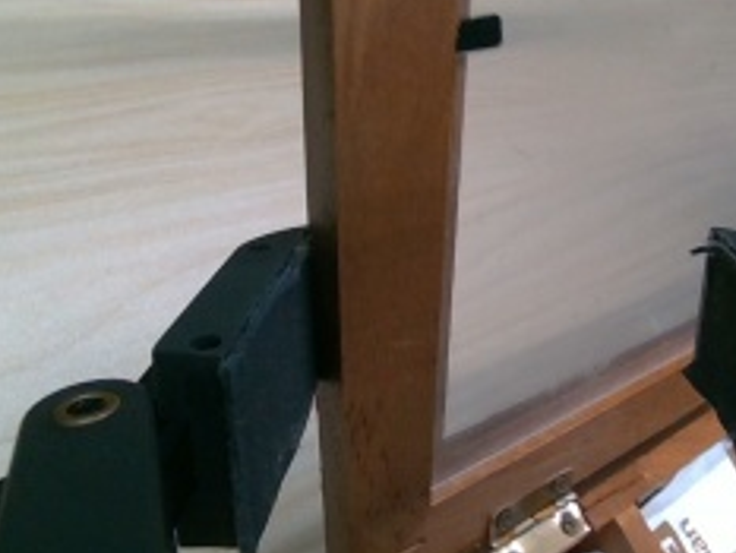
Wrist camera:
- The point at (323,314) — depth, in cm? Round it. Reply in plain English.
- The depth of the point at (323,314) is 9 cm.
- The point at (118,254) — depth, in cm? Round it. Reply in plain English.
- The depth of the point at (118,254) is 20 cm.
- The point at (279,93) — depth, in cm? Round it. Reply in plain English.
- The depth of the point at (279,93) is 25 cm.
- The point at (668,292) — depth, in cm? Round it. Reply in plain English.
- The depth of the point at (668,292) is 16 cm.
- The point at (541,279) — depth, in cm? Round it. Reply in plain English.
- The depth of the point at (541,279) is 12 cm.
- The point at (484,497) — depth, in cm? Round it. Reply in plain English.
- The depth of the point at (484,497) is 14 cm.
